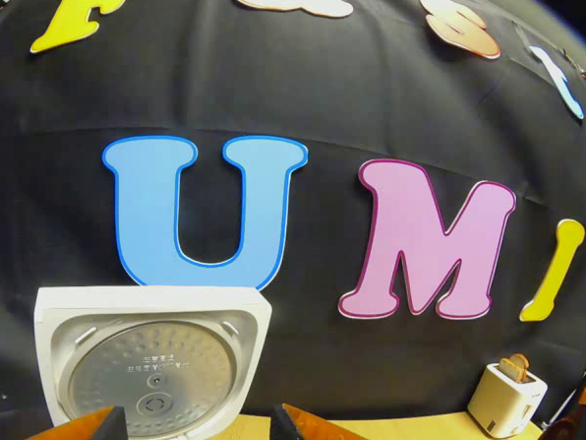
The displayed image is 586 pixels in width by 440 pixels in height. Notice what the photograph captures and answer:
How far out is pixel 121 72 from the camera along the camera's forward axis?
1.514 feet

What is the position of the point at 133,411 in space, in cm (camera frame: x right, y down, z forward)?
(-16.1, 23.6, 24.7)

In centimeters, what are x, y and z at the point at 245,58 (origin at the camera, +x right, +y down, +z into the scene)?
(-5.9, -32.4, 48.6)

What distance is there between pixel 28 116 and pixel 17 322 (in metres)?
0.531

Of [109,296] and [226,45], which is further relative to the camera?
[226,45]

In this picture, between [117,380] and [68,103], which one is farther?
[68,103]

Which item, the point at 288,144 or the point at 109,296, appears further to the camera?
the point at 288,144

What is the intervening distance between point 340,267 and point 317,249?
0.054m

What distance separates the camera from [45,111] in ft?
1.458

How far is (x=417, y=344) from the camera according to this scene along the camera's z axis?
57.7 cm

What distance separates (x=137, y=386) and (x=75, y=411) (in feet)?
0.253

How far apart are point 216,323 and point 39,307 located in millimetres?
173

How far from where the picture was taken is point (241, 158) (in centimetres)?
48.7

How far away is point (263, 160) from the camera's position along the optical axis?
49.1 centimetres

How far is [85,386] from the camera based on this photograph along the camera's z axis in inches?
8.23

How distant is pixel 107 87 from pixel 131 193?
9.56 inches

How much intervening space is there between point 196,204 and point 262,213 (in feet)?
0.354

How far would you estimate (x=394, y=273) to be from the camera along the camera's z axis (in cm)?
53.1

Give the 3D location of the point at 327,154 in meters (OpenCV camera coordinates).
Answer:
(0.061, -0.121, 0.501)

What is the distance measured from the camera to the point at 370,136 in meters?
0.503

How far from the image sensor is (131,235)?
47.7 cm
